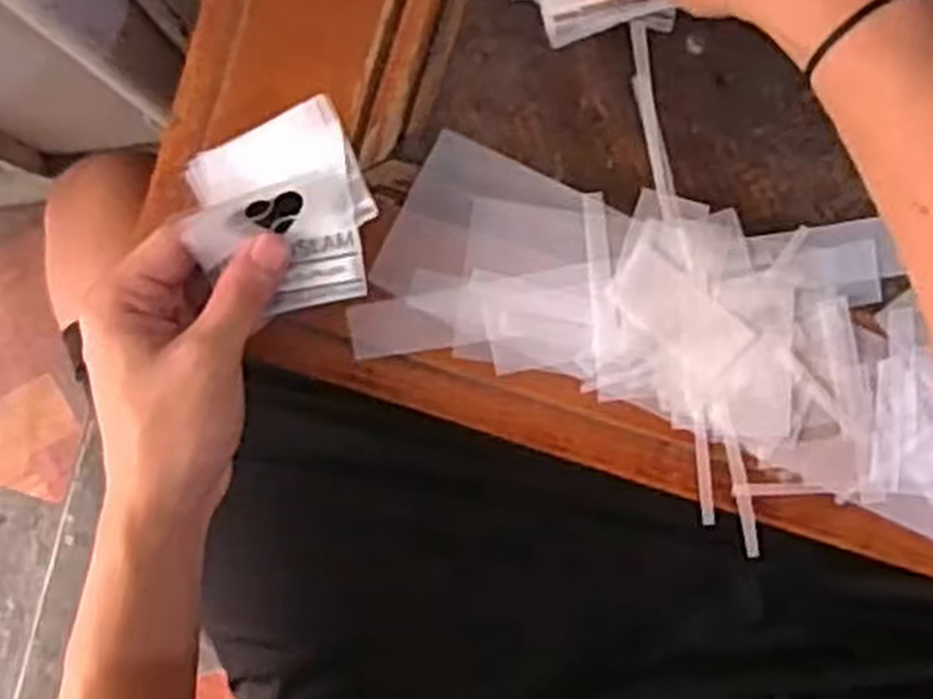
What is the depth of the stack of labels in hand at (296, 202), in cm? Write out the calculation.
Endpoints: (298, 103), (298, 311)
Real size ≈ 8.5 cm
Size in pixels = 311 - 103 = 208 px
Focal length ≈ 1000 px
Distance = focal length × real size / size in pixels = 1000 × 8.5 / 208 = 40.9 cm
